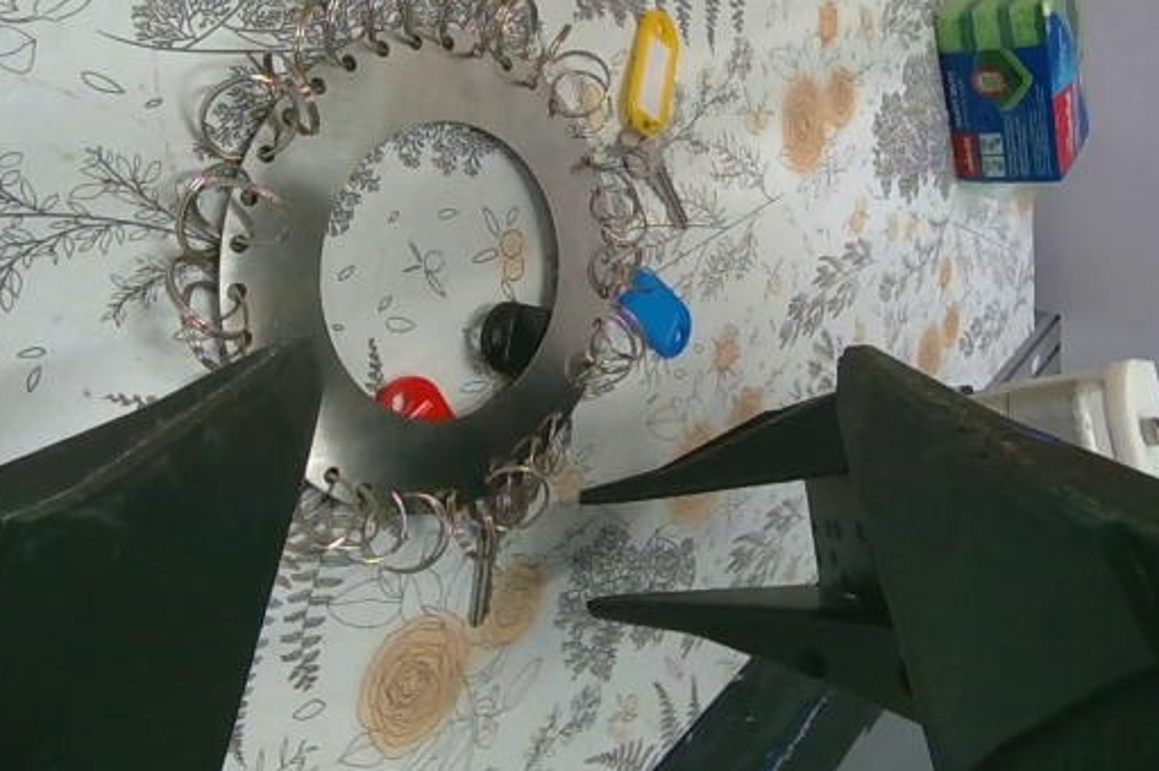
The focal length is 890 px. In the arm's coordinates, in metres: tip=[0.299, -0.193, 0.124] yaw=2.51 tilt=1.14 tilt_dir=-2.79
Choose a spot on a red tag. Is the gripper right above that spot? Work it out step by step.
Red tag: at (411, 395)
Spot straight below the gripper: (250, 322)
Error right in the picture ~ 0.048 m
Error up in the picture ~ -0.023 m
Picture right, in the arm's axes = (cos(yaw), sin(yaw)) = (cos(2.51), sin(2.51)) = (-0.807, 0.590)
Picture up, in the arm's axes = (-sin(yaw), cos(yaw)) = (-0.590, -0.807)
Move = error right * picture right + error up * picture up = 0.048 * (-0.807, 0.590) + (-0.023) * (-0.590, -0.807) = (-0.025, 0.047) m
New position = tip + move = (0.299, -0.193) + (-0.025, 0.047) = (0.274, -0.146) m
Length of the move = sqrt((-0.025)**2 + 0.047**2) = 0.053 m
Lined up (within 0.02 m)? 0.053 >= 0.02, so no
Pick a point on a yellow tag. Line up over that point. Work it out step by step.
Yellow tag: at (658, 48)
Spot straight below the gripper: (250, 322)
Error right in the picture ~ 0.159 m
Error up in the picture ~ 0.091 m
Picture right, in the arm's axes = (cos(yaw), sin(yaw)) = (cos(2.51), sin(2.51)) = (-0.807, 0.590)
Picture up, in the arm's axes = (-sin(yaw), cos(yaw)) = (-0.590, -0.807)
Move = error right * picture right + error up * picture up = 0.159 * (-0.807, 0.590) + 0.091 * (-0.590, -0.807) = (-0.182, 0.020) m
New position = tip + move = (0.299, -0.193) + (-0.182, 0.020) = (0.117, -0.173) m
Length of the move = sqrt((-0.182)**2 + 0.020**2) = 0.183 m
Lined up before moving (within 0.02 m)? 0.183 >= 0.02, so no
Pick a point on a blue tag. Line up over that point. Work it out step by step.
Blue tag: at (658, 309)
Spot straight below the gripper: (250, 322)
Error right in the picture ~ 0.157 m
Error up in the picture ~ -0.005 m
Picture right, in the arm's axes = (cos(yaw), sin(yaw)) = (cos(2.51), sin(2.51)) = (-0.807, 0.590)
Picture up, in the arm's axes = (-sin(yaw), cos(yaw)) = (-0.590, -0.807)
Move = error right * picture right + error up * picture up = 0.157 * (-0.807, 0.590) + (-0.005) * (-0.590, -0.807) = (-0.124, 0.097) m
New position = tip + move = (0.299, -0.193) + (-0.124, 0.097) = (0.175, -0.096) m
Length of the move = sqrt((-0.124)**2 + 0.097**2) = 0.157 m
Lined up before moving (within 0.02 m)? 0.157 >= 0.02, so no
